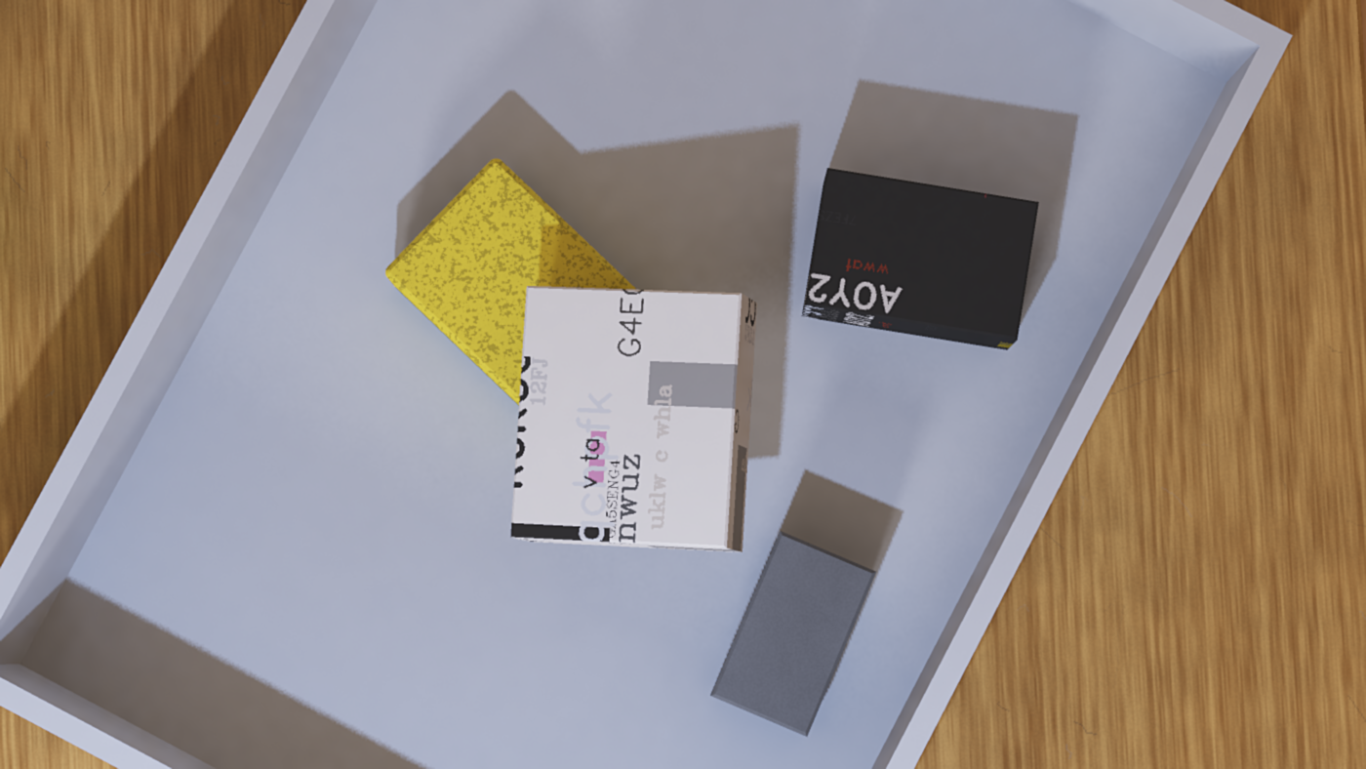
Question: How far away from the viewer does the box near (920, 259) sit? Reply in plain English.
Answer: Roughly 115.1 cm from the viewpoint.

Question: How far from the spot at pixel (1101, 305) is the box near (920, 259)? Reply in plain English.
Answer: It's about 7.9 cm.

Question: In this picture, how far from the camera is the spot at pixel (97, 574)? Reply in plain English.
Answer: Estimated at 118.4 cm.

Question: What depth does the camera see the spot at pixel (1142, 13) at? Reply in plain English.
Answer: The depth is 116.3 cm.

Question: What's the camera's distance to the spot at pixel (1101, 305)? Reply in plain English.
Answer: The spot at pixel (1101, 305) sits about 119.0 cm away.

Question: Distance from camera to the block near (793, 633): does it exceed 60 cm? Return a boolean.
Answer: true

